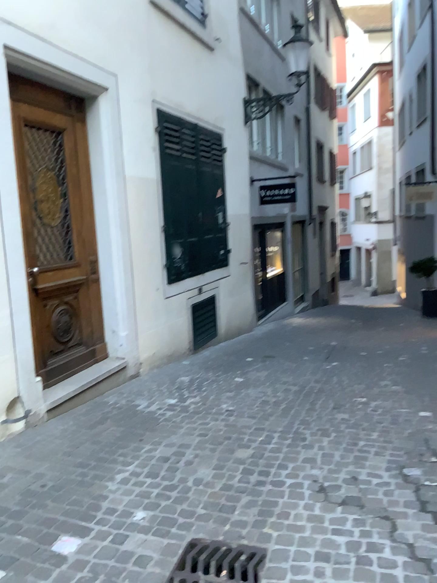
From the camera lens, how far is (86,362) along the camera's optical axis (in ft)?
15.0

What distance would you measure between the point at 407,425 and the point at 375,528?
1.41 metres

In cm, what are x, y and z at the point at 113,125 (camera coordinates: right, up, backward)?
(-100, 154, -468)

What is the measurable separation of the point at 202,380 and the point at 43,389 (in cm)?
156

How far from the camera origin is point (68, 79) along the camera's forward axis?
13.3 ft

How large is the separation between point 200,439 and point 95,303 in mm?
2002

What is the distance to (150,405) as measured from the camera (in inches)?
159

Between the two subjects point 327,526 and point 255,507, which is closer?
point 327,526

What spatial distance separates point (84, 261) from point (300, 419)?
2.44 m

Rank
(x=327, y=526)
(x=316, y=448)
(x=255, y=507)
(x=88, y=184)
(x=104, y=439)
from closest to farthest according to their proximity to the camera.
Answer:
(x=327, y=526) → (x=255, y=507) → (x=316, y=448) → (x=104, y=439) → (x=88, y=184)

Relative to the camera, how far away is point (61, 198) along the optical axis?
427 centimetres

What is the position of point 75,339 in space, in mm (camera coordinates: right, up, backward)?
(-1308, -498, -4461)

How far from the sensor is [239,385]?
4.66m

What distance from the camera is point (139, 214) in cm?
498

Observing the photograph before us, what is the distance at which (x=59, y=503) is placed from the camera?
2.53 metres

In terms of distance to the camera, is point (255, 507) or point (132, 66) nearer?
point (255, 507)

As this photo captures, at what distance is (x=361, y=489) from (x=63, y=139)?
11.8 ft

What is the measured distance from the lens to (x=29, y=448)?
318cm

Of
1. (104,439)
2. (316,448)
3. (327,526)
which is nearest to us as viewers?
(327,526)

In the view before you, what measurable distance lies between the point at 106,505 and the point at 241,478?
75cm

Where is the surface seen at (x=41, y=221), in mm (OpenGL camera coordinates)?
(-1453, 528, -3998)

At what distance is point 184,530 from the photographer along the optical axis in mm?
2309

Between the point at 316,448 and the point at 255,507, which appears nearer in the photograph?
the point at 255,507
